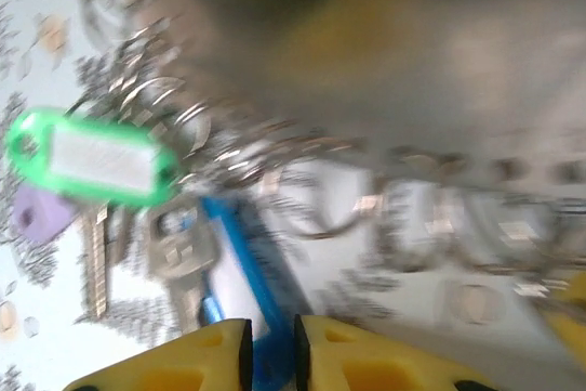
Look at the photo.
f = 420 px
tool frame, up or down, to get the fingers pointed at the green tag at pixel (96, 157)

up

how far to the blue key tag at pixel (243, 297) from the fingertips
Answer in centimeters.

about 1.4 centimeters

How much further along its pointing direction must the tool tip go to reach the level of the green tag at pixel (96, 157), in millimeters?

about 36 millimeters

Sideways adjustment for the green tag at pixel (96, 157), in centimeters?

left 4.7 centimeters

